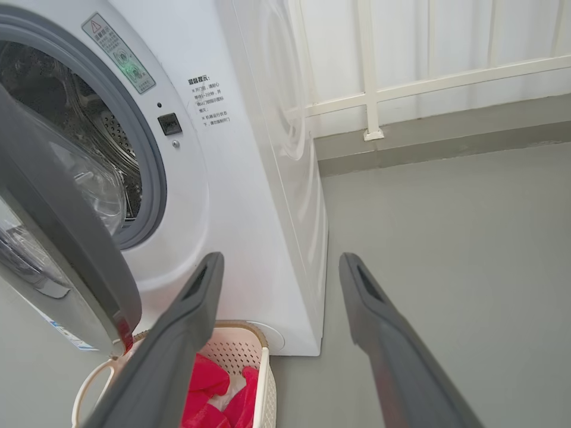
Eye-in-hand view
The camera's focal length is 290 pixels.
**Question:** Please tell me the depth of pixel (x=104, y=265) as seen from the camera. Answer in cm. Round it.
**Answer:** 22 cm

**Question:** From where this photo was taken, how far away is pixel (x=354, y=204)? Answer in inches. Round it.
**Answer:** 37 in

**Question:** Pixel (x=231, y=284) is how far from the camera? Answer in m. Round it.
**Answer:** 0.43 m

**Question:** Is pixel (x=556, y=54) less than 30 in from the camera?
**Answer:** no

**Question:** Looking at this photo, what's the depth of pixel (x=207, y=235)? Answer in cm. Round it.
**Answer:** 39 cm

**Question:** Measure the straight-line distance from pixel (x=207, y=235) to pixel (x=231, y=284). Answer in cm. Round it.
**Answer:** 9 cm

